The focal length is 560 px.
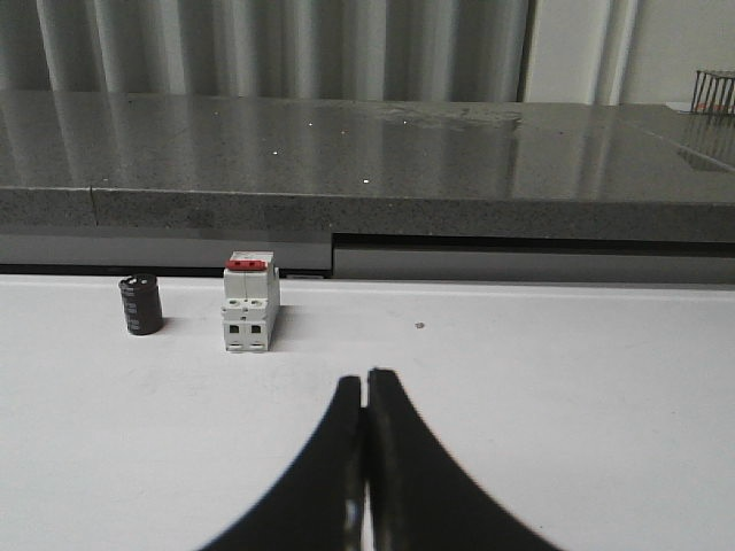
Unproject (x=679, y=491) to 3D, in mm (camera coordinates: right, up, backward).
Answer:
(189, -138, -342)

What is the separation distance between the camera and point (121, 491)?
0.336 m

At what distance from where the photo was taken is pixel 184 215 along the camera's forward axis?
1.804 feet

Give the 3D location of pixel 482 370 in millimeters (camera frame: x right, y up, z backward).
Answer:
(95, -86, -451)

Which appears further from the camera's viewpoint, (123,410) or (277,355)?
(277,355)

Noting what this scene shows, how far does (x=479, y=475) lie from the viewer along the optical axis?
35.0 cm

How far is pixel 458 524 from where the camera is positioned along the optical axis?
0.212 ft

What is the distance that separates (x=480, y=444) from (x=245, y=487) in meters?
0.152

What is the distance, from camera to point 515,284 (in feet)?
1.942

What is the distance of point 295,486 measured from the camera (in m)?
0.075

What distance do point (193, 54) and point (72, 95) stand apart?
223mm

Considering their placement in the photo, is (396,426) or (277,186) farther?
(277,186)

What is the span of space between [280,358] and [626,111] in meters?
0.841

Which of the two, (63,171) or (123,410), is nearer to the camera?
(123,410)

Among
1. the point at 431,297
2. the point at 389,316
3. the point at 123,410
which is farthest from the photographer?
the point at 431,297

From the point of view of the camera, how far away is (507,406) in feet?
1.347

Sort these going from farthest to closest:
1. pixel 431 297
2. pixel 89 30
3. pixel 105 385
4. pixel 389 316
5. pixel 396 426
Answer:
1. pixel 89 30
2. pixel 431 297
3. pixel 389 316
4. pixel 105 385
5. pixel 396 426

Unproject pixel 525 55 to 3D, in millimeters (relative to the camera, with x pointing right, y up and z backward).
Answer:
(304, 388, -1071)

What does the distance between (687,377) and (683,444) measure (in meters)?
0.088

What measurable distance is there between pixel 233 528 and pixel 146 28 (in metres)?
1.114

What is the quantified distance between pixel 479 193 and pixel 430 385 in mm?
216

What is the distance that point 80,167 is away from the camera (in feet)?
1.976

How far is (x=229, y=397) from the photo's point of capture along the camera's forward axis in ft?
1.363
